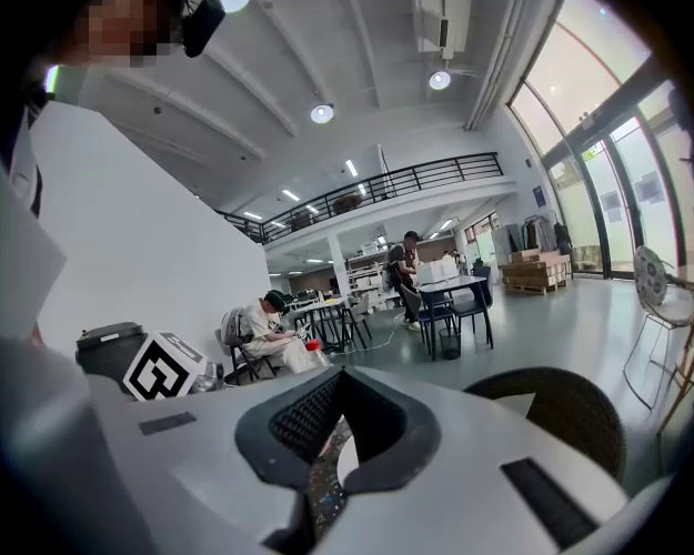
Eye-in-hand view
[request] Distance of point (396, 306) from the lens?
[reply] Approximately 4.51 meters
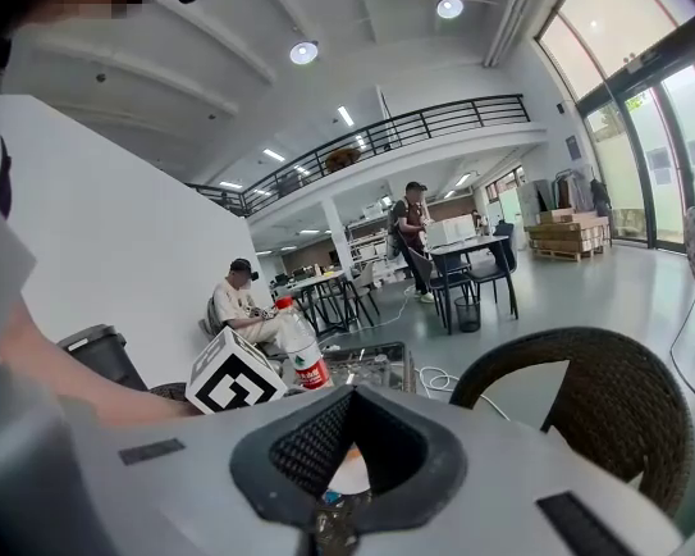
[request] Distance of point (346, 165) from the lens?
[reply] Approximately 4.27 meters
